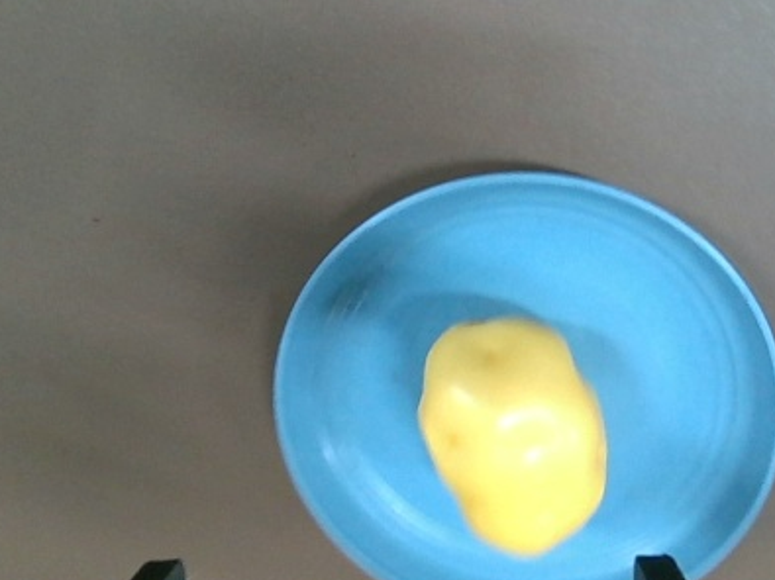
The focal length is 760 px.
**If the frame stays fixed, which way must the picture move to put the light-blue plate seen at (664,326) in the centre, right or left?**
left

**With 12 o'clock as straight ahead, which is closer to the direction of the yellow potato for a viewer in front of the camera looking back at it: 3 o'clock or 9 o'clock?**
9 o'clock

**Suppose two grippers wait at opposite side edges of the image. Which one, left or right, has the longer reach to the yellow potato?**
left

